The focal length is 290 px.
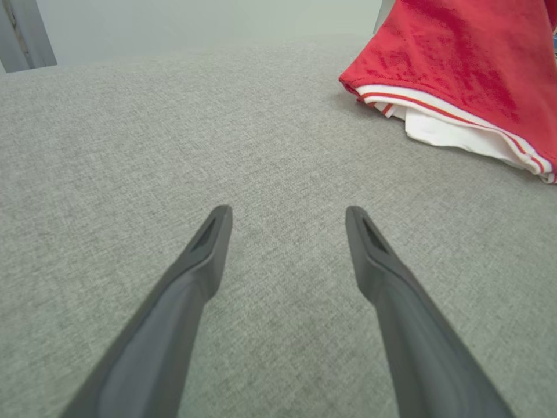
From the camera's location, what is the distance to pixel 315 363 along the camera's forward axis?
101 mm

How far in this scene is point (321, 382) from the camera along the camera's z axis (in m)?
0.10

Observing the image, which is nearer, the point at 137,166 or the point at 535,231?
the point at 137,166

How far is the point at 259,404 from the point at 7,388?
0.254 feet

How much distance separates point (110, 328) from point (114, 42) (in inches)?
23.06

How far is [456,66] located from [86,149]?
0.919 feet

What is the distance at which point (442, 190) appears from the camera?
0.593 feet

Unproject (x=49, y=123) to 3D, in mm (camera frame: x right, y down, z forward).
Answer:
(-142, -53, 169)

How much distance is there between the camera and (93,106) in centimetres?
18.8

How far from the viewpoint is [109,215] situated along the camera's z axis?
12.9 cm

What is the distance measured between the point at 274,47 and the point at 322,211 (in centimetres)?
26.2

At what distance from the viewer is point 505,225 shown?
0.17 metres

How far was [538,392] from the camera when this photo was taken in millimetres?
111

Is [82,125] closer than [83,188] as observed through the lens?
No

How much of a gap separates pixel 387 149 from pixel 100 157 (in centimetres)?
18.4

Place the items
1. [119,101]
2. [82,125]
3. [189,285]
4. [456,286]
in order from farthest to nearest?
[119,101] → [82,125] → [456,286] → [189,285]

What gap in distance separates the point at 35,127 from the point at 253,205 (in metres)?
0.14

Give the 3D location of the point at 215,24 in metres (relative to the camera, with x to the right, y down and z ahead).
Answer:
(-0.136, -0.404, 0.596)

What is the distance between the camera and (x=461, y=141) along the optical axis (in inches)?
8.55

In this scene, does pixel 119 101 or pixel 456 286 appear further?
pixel 119 101

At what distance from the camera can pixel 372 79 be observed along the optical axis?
0.23 meters

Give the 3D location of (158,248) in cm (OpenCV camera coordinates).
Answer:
(-5.1, 1.7, 12.1)

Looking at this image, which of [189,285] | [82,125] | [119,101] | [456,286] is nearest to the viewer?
[189,285]
